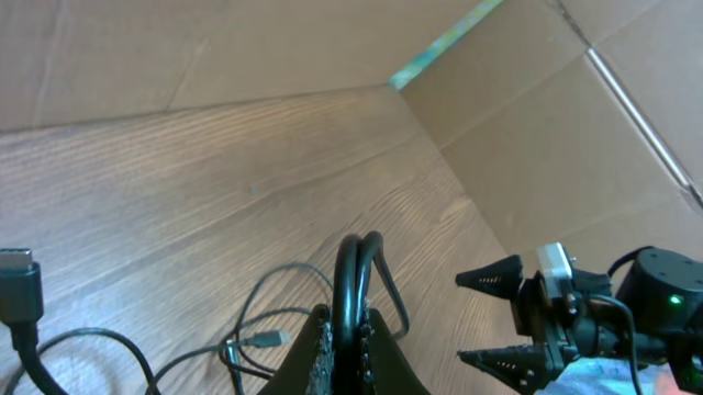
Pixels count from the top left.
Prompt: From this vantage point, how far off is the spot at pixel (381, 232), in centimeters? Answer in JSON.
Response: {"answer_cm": 66.5}

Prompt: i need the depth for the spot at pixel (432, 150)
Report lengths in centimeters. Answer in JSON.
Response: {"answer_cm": 101.6}

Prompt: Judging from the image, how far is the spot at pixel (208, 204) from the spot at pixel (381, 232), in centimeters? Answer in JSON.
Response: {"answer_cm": 32.7}

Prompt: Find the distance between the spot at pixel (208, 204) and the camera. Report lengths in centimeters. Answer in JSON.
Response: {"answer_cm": 44.2}

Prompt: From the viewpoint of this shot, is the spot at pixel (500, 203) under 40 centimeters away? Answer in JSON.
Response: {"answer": false}

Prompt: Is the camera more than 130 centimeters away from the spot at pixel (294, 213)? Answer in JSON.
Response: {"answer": false}

